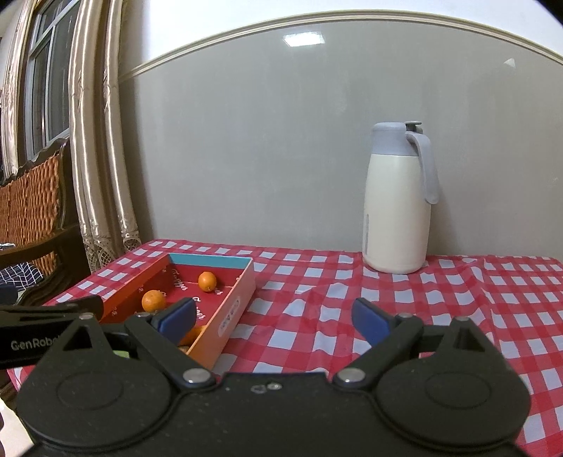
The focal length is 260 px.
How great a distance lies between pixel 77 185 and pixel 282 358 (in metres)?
0.75

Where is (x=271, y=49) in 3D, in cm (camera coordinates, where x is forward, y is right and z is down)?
(48.8, -0.8, -43.9)

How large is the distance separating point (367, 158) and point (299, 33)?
0.33 meters

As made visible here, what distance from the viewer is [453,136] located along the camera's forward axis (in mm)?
424

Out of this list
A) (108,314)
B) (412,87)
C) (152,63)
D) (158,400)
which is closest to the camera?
(158,400)

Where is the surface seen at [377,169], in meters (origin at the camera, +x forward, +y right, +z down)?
(0.404, 0.171, -0.117)

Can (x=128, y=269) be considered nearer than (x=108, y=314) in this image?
No

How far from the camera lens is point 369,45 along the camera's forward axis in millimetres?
419

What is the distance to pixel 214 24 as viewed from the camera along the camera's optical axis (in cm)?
50.9

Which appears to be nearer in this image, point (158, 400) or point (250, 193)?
point (158, 400)

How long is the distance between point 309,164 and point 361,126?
0.14 m

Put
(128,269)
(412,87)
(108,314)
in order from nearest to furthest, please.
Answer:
1. (108,314)
2. (412,87)
3. (128,269)

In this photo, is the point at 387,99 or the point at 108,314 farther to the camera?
the point at 387,99

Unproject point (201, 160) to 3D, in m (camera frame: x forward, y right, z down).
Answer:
(0.640, -0.191, -0.205)

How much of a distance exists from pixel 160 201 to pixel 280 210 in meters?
0.38

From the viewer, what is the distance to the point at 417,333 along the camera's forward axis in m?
0.07

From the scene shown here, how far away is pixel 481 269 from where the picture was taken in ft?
1.30

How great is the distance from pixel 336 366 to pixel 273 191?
0.43 meters

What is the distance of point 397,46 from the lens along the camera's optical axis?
39.7cm

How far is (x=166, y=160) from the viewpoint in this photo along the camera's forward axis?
2.219ft

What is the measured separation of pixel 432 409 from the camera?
0.04 m

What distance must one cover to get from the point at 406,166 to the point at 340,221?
22.9 cm

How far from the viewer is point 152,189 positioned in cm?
72.4
